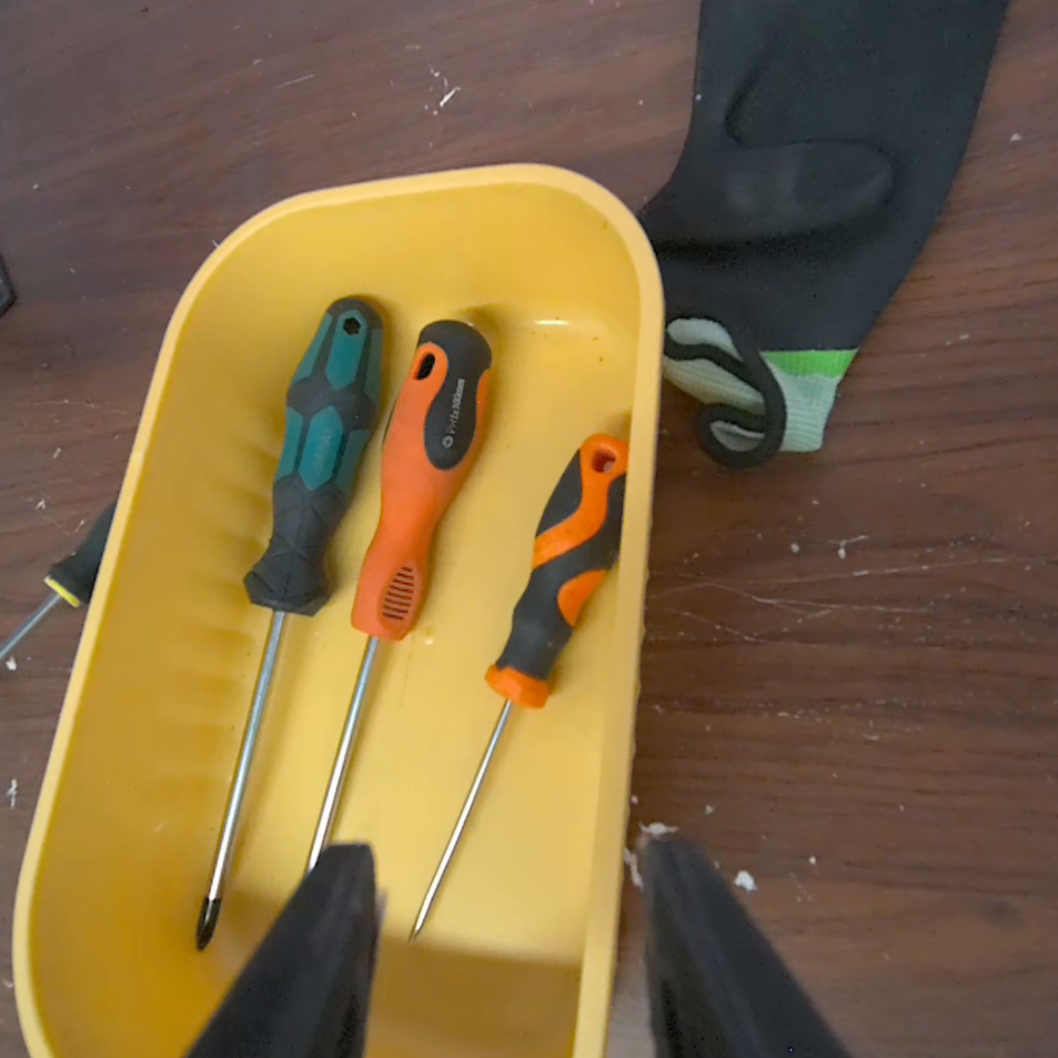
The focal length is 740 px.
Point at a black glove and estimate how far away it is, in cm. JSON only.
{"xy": [837, 62], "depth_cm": 24.6}
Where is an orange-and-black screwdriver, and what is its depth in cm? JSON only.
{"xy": [431, 442], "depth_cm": 24.6}
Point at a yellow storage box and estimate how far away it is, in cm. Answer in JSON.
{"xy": [504, 248], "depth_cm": 24.0}
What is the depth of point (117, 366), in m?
0.368
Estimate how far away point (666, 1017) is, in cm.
8.5
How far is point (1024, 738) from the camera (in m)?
0.189
